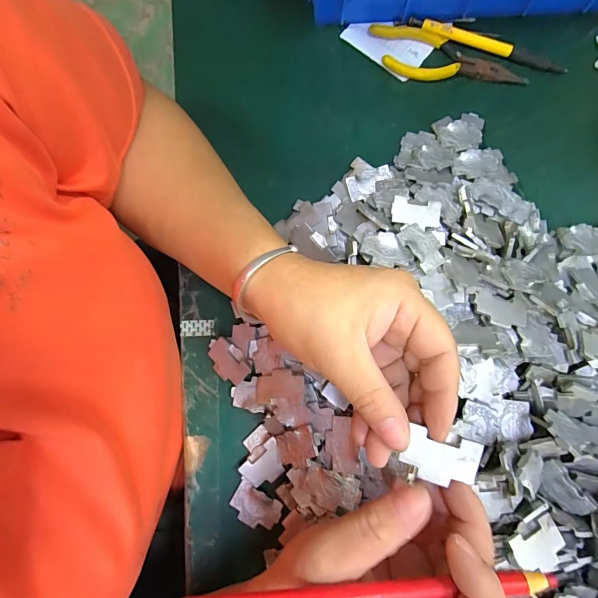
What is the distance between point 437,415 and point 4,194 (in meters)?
0.21

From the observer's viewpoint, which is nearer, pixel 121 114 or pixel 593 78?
pixel 121 114

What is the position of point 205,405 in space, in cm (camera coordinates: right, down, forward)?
(-7.2, 8.2, 28.1)

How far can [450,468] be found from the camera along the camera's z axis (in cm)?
17.2

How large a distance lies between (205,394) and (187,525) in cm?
9.3

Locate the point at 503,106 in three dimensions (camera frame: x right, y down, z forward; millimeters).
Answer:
(179, -169, 320)

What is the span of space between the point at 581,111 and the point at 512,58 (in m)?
0.08

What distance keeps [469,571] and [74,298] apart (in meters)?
0.21

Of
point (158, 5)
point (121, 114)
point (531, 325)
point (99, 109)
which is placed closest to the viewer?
point (99, 109)

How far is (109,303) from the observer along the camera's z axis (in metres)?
0.19

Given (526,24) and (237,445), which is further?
(526,24)

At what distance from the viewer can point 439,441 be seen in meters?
0.17

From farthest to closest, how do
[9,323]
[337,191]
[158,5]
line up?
[158,5] → [337,191] → [9,323]

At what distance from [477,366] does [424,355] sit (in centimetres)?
9.6

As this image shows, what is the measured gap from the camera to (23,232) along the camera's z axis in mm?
145

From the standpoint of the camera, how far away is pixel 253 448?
0.27 meters

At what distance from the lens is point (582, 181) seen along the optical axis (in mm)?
315

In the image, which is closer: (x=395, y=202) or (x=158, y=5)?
(x=395, y=202)

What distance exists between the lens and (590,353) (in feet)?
0.81

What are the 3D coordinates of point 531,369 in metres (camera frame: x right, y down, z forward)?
(0.159, 0.048, 0.249)

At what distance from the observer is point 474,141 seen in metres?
0.30

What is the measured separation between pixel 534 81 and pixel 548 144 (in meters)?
0.06

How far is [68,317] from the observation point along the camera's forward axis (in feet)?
0.56
